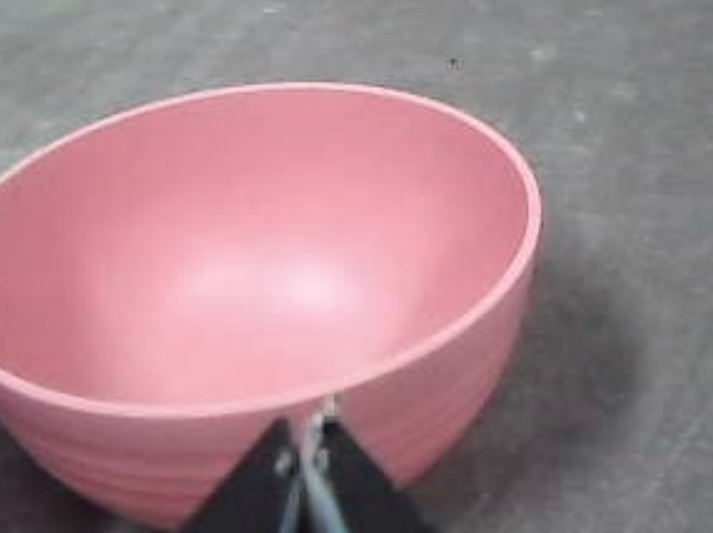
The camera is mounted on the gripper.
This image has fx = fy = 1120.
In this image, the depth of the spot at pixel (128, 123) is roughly 33.1 cm.
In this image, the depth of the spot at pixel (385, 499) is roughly 10.7 cm.
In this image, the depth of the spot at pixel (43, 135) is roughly 48.1 cm.
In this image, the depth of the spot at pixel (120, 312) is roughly 33.4 cm.
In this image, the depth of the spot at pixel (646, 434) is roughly 30.5 cm.
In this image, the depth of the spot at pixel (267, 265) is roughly 35.2 cm.
